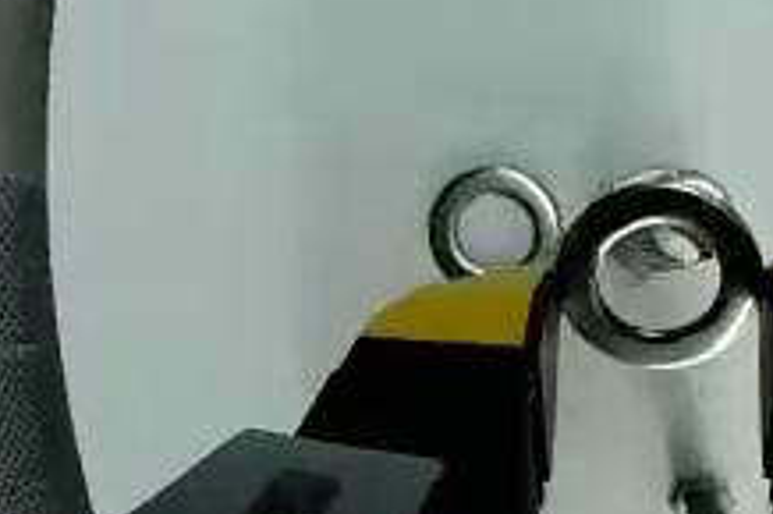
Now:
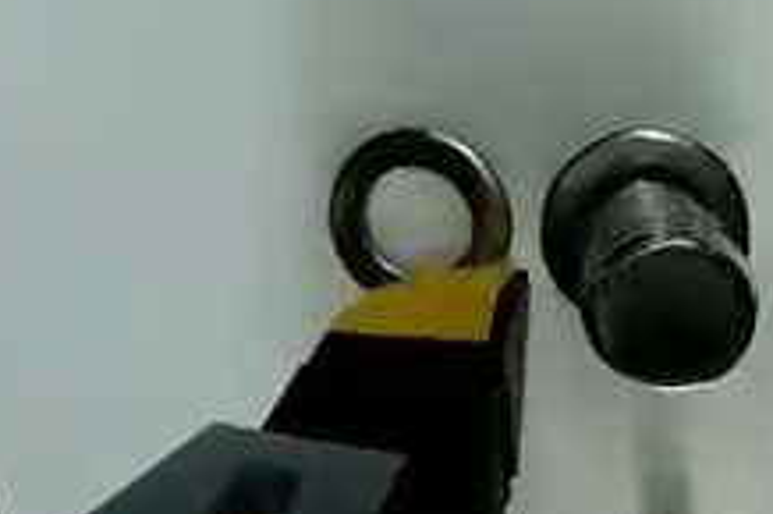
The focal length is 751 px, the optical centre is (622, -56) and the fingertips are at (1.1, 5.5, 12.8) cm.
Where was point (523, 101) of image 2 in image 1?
[566, 145]
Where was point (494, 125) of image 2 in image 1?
[547, 164]
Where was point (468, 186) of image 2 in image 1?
[533, 208]
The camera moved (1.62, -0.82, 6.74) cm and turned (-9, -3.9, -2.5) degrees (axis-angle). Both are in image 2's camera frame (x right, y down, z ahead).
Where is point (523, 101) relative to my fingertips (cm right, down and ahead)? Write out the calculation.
Match in image 1: (566, 145)
Lens distortion: small
With the camera's turn undone = (566, 145) rotated by (9, 3.9, 2.5) degrees = (612, 21)
Parallax in x = 612 - 523 = 89 px
Pixels from centre = 612 - 622 = -10 px
Depth = (focal length * move right - pixels from centre * move ahead) / parallax = (751 * 1.62 - (-10) * 6.74) / 89 = (1216.62 - (-67.4)) / 89 = 1284.02 / 89 = 14.4 cm
Right of the camera = (x - centre x) * depth / focal length = (523 - 622) * 14.4 / 751 = -1.9 cm
Down from the camera = (y - centre y) * depth / focal length = (101 - (-56)) * 14.4 / 751 = 3.0 cm
Offset = (right, down, depth) - fingertips = (-1.9, 3.0, 14.4) - (1.1, 5.5, 12.8) = (-3.0, -2.5, 1.6) cm
Between the fingers? no
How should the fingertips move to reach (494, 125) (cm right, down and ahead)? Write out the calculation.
Match in image 1: (547, 164)
Lens distortion: small
With the camera's turn undone = (547, 164) rotated by (9, 3.9, 2.5) degrees = (593, 38)
Parallax in x = 593 - 494 = 99 px
Pixels from centre = 593 - 622 = -29 px
Depth = (focal length * move right - pixels from centre * move ahead) / parallax = (751 * 1.62 - (-29) * 6.74) / 99 = (1216.62 - (-195.46)) / 99 = 1412.08 / 99 = 14.3 cm
Right of the camera: about -2.5 cm
Down from the camera: about 3.6 cm
Offset = (right, down, depth) - fingertips = (-2.5, 3.6, 14.3) - (1.1, 5.5, 12.8) = (-3.6, -1.9, 1.5) cm
Between the fingers? no
